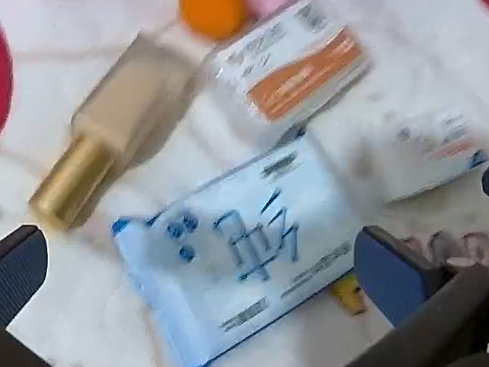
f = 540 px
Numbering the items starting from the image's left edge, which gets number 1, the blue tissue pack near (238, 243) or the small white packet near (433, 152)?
the blue tissue pack

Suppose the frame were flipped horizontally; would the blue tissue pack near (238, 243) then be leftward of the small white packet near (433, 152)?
no

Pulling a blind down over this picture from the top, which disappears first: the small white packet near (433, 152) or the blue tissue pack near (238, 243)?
the small white packet

